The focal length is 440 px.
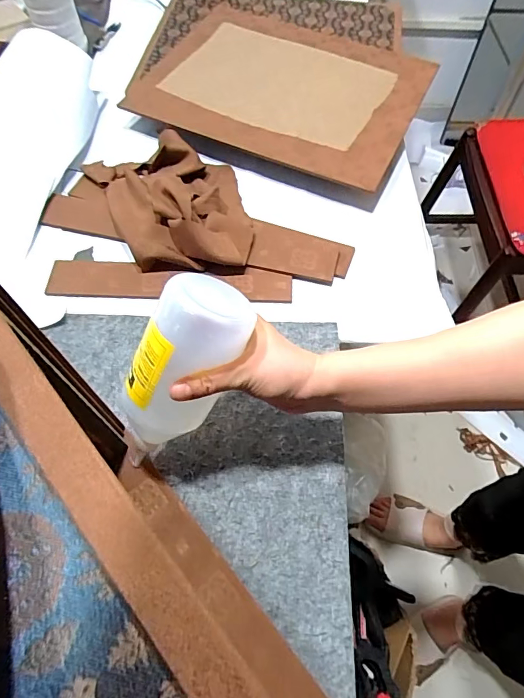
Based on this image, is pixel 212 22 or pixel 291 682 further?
pixel 212 22

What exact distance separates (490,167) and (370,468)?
854 mm

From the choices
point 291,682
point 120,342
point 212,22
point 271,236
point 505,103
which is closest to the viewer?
point 291,682

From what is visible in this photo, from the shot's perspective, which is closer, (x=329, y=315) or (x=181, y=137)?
(x=181, y=137)

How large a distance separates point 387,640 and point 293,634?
56.1 cm

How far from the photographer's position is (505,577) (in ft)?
3.41

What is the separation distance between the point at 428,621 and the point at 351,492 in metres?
0.41

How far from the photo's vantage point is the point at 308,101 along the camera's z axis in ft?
2.20

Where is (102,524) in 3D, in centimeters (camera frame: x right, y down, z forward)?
(-3.7, 4.1, 10.1)

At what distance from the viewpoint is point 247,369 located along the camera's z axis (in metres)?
0.35

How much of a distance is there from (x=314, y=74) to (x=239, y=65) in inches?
4.88

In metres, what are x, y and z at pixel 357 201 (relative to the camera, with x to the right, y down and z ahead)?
(0.135, -0.208, 0.613)

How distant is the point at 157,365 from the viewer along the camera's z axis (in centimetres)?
32.9

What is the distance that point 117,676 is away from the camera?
0.276ft

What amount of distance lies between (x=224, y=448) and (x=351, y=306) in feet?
1.78

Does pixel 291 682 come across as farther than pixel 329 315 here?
No

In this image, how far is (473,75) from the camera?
5.093ft

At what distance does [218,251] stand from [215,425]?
219 millimetres

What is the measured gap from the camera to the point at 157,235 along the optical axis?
22.01 inches

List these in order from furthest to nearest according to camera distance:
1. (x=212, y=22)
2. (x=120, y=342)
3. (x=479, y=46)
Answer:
(x=479, y=46), (x=212, y=22), (x=120, y=342)

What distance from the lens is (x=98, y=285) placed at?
55.1 centimetres

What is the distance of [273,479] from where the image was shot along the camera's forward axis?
43.8 cm

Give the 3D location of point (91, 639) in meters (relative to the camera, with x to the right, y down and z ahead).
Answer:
(-0.034, 0.058, 0.087)
